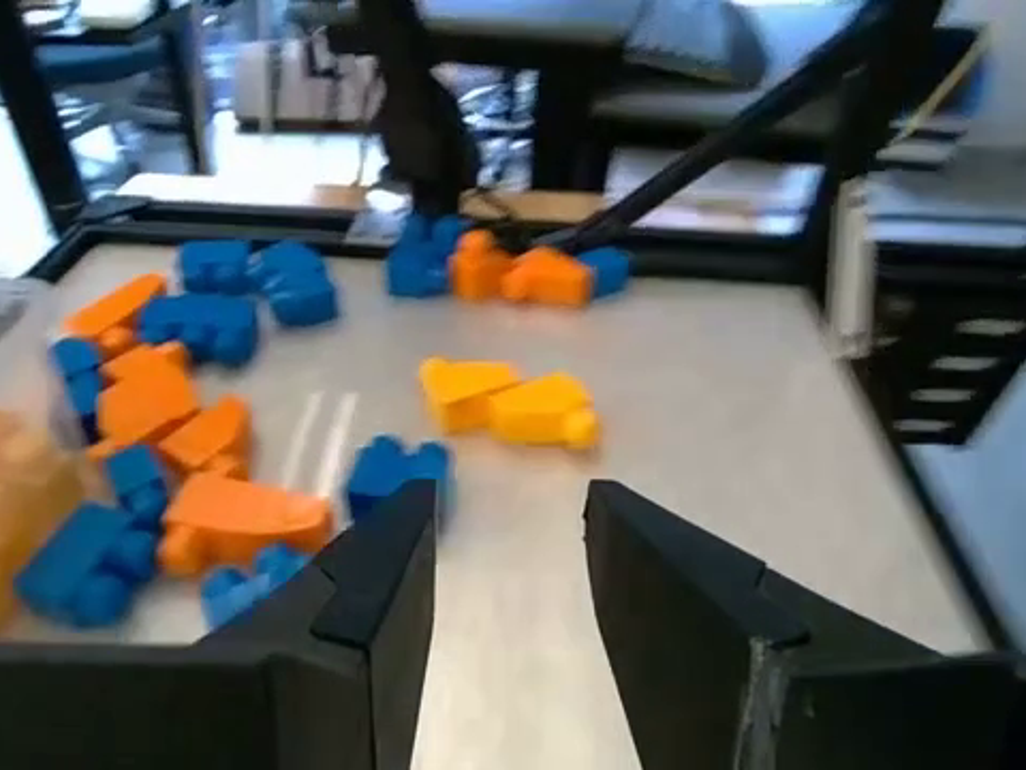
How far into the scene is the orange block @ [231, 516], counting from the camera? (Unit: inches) around 16.4 inches
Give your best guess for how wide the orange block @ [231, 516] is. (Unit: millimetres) around 51 millimetres
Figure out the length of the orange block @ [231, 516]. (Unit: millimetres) around 101 millimetres
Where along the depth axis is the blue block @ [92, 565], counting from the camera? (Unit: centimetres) around 39.0 centimetres
